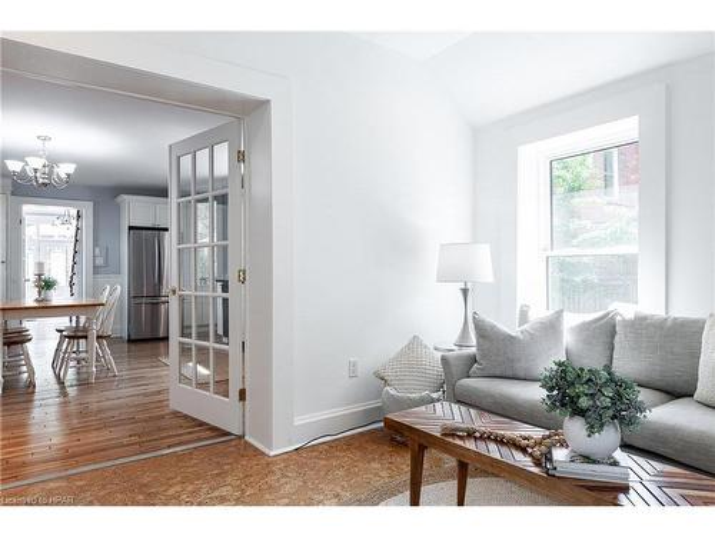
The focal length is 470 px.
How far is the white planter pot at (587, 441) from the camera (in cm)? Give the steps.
Opposite edges: (562, 432), (620, 442)
Actual size ≈ 18.3 cm
Size in the image = sqrt((620 - 562)^2 + (442 - 432)^2) = 59 px
Depth = focal length * actual size / size in the image = 470 * 18.3 / 59 = 145.8 cm
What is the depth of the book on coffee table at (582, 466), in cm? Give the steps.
Opposite edges: (543, 460), (630, 469)
Actual size ≈ 26.1 cm
Size in the image = sqrt((630 - 543)^2 + (469 - 460)^2) = 87 px
Depth = focal length * actual size / size in the image = 470 * 26.1 / 87 = 141.0 cm
